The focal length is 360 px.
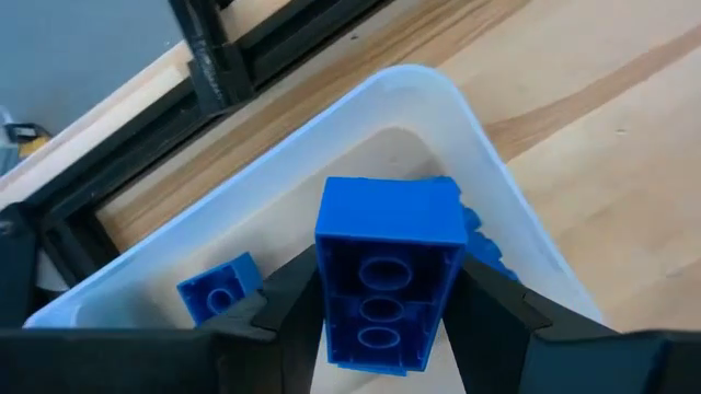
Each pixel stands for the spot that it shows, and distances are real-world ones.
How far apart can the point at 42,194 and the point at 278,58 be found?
13.8cm

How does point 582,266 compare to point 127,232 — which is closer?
point 582,266

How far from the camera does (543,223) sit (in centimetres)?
17.0

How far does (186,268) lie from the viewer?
19.0cm

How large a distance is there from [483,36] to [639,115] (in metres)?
0.080

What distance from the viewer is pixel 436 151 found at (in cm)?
17.1

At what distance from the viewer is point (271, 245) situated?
0.184m

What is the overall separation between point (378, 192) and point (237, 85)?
0.102 m

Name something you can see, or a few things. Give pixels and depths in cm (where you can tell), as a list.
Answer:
- clear bin (498, 208)
- blue block (386, 273): 8.4 cm

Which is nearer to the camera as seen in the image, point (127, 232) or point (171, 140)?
point (171, 140)

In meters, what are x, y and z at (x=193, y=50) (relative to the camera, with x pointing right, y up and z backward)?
(-0.069, 0.064, -0.151)

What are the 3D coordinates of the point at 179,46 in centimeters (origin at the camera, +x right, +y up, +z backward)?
(-8.8, 7.8, -17.8)

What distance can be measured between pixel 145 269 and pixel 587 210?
0.735 ft

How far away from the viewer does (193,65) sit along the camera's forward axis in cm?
15.6

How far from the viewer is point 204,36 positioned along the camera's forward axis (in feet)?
0.491

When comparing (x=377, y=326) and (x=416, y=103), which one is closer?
(x=377, y=326)

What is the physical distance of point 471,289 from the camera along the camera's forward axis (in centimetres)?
8.1

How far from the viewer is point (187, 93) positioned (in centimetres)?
16.5
